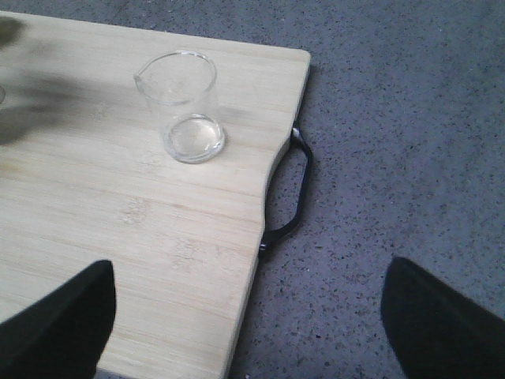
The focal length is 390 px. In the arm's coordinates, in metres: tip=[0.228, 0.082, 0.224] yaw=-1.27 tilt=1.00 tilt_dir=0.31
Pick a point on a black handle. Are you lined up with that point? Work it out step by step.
Black handle: pixel (305, 181)
Spot straight below the gripper: (263, 367)
Error right in the picture ≈ 0.034 m
Error up in the picture ≈ 0.114 m
Picture right, in the arm's axes = (cos(yaw), sin(yaw)) = (cos(-1.27), sin(-1.27)) = (0.296, -0.955)
Picture up, in the arm's axes = (-sin(yaw), cos(yaw)) = (0.955, 0.296)
Move = error right · picture right + error up · picture up = 0.034 · (0.296, -0.955) + 0.114 · (0.955, 0.296) = (0.119, 0.001) m
Goal = tip + move = (0.228, 0.082) + (0.119, 0.001) = (0.347, 0.083) m
Distance to move = √(0.119² + 0.001²) = 0.119 m
Lined up (within 0.02 m)? 0.119 ≥ 0.02, so no
